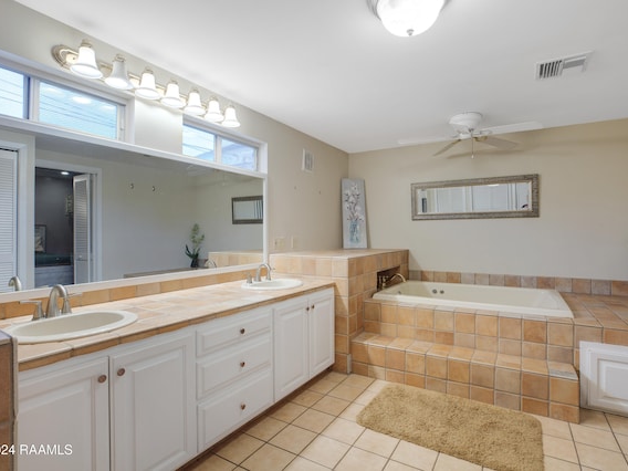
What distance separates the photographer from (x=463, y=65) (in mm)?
2147

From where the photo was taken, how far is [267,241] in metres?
3.13

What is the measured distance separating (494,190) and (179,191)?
3218 mm

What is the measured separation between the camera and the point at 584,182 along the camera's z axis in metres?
3.19

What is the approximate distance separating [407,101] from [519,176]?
166cm

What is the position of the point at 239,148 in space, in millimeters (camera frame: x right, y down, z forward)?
(-660, -775, 2989)

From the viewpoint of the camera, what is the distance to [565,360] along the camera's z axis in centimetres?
227

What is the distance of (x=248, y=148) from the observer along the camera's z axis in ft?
10.1

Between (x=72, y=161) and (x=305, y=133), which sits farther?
(x=305, y=133)

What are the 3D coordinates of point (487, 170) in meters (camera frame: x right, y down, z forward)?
(1.96, -0.73, 3.65)

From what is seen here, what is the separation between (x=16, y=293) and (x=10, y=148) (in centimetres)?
71

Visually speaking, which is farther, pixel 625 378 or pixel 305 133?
pixel 305 133

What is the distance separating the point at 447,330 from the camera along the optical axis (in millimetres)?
2684

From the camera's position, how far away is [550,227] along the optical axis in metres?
3.34

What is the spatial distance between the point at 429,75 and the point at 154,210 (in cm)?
213

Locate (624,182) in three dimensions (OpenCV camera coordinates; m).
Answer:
(2.98, -0.51, 3.04)

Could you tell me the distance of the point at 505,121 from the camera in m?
3.17

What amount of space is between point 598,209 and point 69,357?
13.8 feet

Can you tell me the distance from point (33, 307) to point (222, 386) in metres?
1.03

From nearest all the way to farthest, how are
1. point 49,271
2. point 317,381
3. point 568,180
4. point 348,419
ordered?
point 49,271 < point 348,419 < point 317,381 < point 568,180

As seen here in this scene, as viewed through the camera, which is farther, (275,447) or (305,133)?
(305,133)

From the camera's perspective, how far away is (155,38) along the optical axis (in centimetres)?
194

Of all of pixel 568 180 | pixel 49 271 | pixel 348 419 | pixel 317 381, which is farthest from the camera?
pixel 568 180
